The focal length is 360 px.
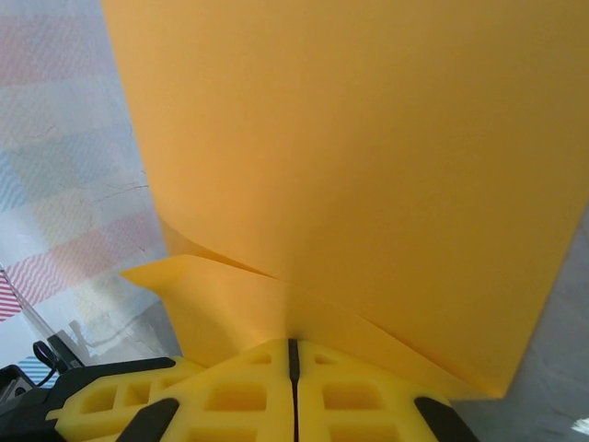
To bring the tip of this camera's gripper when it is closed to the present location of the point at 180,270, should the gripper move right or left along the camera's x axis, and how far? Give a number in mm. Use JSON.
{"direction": "left", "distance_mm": 35}

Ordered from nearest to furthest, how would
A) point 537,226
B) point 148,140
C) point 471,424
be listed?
point 537,226
point 471,424
point 148,140

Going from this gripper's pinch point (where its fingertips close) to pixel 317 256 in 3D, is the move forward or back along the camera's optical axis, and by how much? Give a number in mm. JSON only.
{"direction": "back", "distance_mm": 20}

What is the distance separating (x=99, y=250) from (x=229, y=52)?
140mm

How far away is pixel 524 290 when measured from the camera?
0.160 ft

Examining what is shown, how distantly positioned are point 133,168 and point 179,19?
54 mm

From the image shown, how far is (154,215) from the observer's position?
115mm

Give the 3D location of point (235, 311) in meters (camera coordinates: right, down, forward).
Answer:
(-0.016, 0.025, 0.102)

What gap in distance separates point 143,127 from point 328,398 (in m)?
0.079

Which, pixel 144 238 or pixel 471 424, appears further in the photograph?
pixel 144 238

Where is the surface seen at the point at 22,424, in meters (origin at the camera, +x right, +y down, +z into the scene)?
(-0.081, 0.061, 0.108)

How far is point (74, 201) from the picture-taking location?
6.52 inches

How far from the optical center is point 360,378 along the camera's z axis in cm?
6.9

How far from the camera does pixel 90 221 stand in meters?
0.162

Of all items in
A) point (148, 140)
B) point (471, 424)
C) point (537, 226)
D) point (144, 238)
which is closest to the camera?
point (537, 226)

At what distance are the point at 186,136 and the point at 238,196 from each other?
0.019 m

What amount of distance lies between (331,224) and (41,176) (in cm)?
17.9

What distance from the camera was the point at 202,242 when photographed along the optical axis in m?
0.098

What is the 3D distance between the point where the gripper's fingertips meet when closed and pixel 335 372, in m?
0.023

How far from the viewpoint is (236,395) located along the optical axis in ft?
0.232

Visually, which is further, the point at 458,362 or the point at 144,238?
the point at 144,238

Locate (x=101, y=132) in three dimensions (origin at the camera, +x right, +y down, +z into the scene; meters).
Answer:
(-0.060, -0.029, 0.115)

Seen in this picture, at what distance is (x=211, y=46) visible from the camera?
6.7cm

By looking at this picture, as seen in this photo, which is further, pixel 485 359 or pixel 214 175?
pixel 214 175

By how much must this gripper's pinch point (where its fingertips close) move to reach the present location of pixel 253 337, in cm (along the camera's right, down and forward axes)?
(-1.2, -0.2, 1.0)

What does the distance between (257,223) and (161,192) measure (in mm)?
38

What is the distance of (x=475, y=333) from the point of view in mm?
56
